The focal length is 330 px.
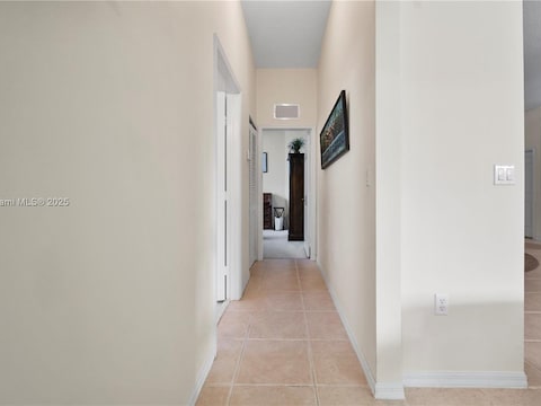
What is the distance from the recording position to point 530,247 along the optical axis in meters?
6.09

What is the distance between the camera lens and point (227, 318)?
272cm

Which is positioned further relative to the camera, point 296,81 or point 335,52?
point 296,81

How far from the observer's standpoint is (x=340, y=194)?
2.78 m

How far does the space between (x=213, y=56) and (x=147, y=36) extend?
999 mm

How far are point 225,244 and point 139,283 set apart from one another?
2.11 m

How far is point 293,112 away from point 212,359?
3.60m

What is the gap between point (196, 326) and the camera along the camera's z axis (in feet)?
5.47

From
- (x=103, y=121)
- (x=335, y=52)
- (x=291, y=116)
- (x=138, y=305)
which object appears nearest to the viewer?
(x=103, y=121)

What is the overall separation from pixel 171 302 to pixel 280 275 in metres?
2.82

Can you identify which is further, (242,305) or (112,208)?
(242,305)

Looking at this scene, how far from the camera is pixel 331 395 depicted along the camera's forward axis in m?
1.66

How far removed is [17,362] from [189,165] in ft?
3.47

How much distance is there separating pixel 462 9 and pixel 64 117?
6.39 ft

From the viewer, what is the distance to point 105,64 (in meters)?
0.91

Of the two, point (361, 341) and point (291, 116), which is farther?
point (291, 116)

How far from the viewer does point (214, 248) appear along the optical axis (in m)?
2.09

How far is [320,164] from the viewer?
14.3ft

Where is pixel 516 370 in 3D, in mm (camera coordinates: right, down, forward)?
(1333, 904, 1696)

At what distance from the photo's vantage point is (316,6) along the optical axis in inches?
128

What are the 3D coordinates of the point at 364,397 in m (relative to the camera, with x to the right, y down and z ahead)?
(0.48, 0.98, 1.62)

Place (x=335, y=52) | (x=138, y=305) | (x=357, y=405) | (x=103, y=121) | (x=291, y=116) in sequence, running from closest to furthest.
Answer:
(x=103, y=121)
(x=138, y=305)
(x=357, y=405)
(x=335, y=52)
(x=291, y=116)

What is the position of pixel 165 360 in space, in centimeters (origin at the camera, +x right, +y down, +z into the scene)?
(-41, 61, 129)
